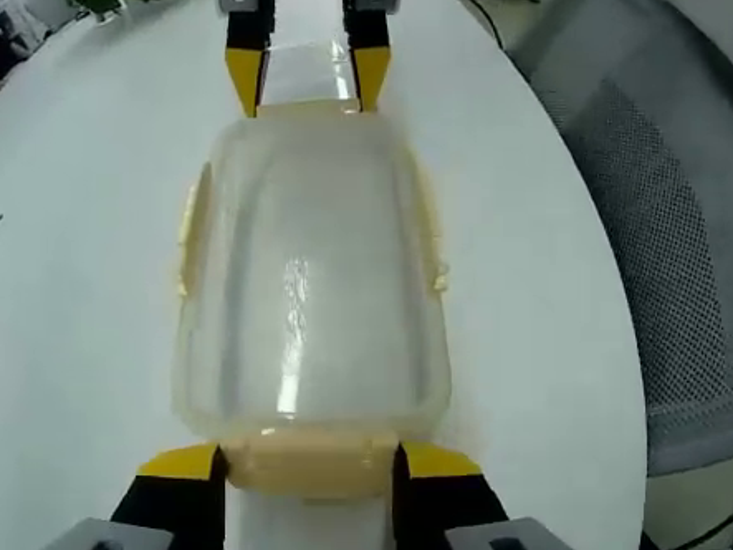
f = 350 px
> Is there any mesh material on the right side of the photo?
Yes, grey mesh.
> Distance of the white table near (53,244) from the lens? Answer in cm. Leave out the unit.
21.4
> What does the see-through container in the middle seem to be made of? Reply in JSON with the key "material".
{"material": "plastic"}
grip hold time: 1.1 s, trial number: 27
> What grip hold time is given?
The grip hold time is 1.1 s.
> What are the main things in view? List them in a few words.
Clear container, white table, gripper fingers, grey mesh chair
